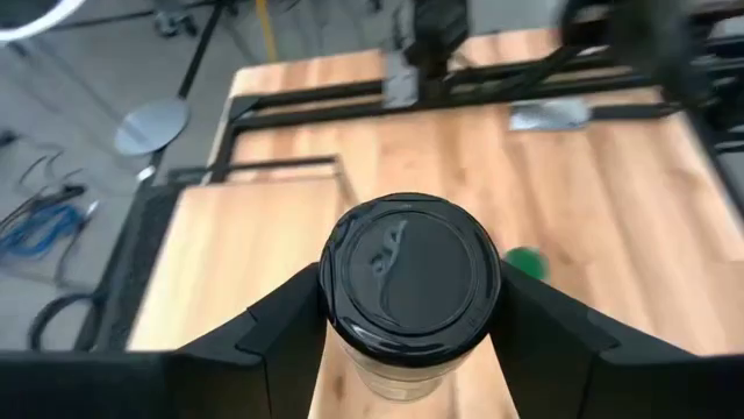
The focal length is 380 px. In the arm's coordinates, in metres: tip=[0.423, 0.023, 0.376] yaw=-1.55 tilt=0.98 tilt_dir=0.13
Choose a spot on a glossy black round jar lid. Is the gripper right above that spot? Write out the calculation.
Glossy black round jar lid: pixel (409, 276)
Where the gripper would land: (409, 278)
Offset right in the image ≈ 0.002 m
Offset up in the image ≈ -0.009 m
Image right, in the arm's axes = (cos(yaw), sin(yaw)) = (cos(-1.55), sin(-1.55)) = (0.021, -1.000)
Image up, in the arm's axes = (-sin(yaw), cos(yaw)) = (1.000, 0.021)
Move = offset right × image right + offset up × image up = 0.002 × (0.021, -1.000) + (-0.009) × (1.000, 0.021) = (-0.009, -0.002) m
New position = tip + move = (0.423, 0.023) + (-0.009, -0.002) = (0.414, 0.021) m
Length of the move = √((-0.009)² + (-0.002)²) = 0.009 m
Lined up (within 0.02 m)? 0.009 < 0.02, so yes
